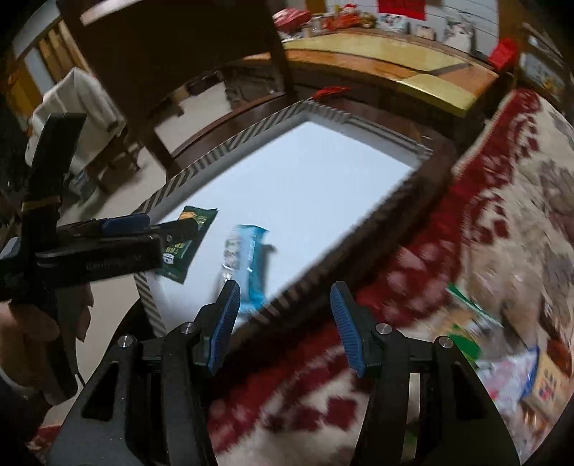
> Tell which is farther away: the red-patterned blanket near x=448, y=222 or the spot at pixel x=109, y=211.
spot at pixel x=109, y=211
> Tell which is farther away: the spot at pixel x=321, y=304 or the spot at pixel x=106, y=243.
spot at pixel x=321, y=304
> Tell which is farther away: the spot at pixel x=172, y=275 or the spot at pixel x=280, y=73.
spot at pixel x=280, y=73
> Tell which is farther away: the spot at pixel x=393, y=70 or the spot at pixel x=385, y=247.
spot at pixel x=393, y=70
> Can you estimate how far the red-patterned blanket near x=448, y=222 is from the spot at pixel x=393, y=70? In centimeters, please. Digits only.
46.2
